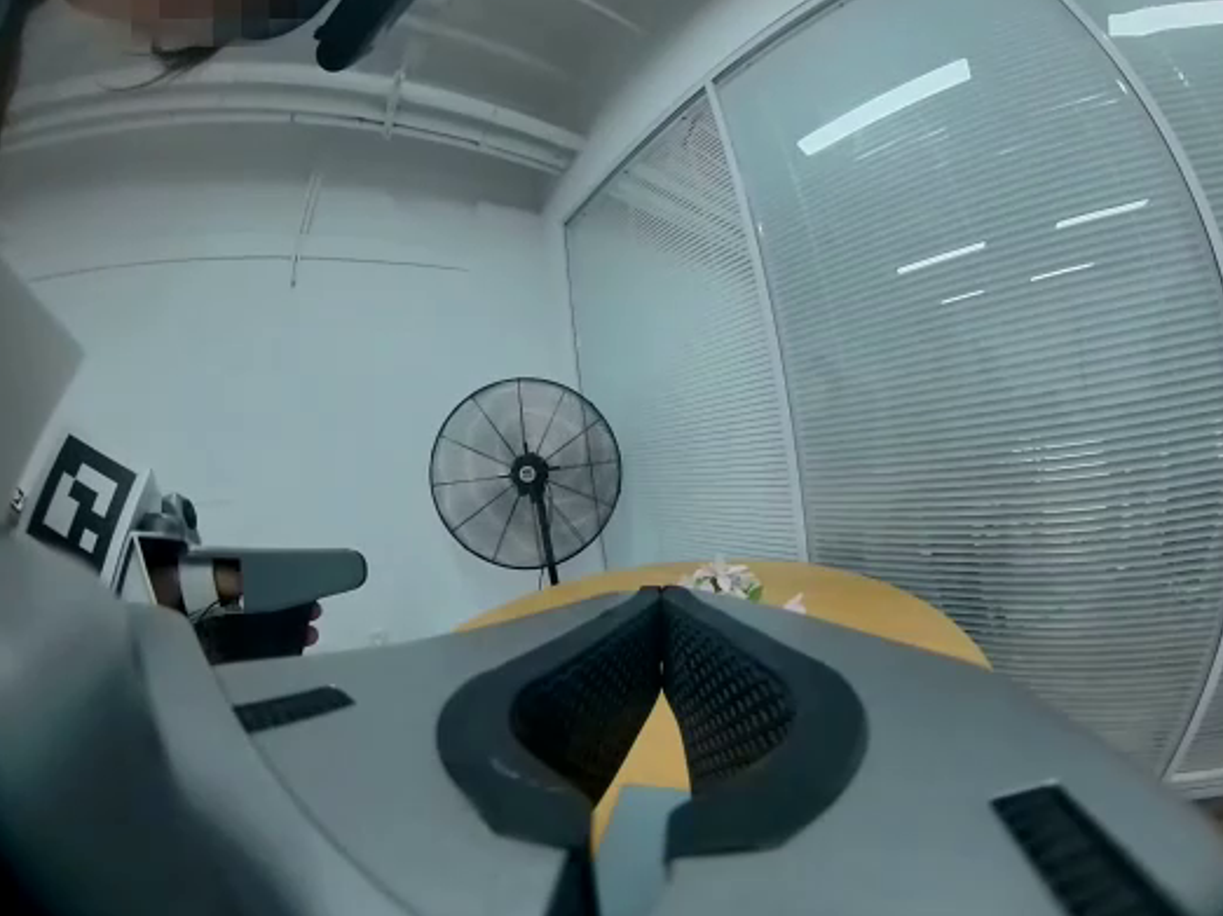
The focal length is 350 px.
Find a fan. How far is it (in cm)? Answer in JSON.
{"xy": [523, 472], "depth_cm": 139.5}
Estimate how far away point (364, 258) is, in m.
1.375
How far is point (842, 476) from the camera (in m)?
0.861
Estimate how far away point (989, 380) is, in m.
0.595
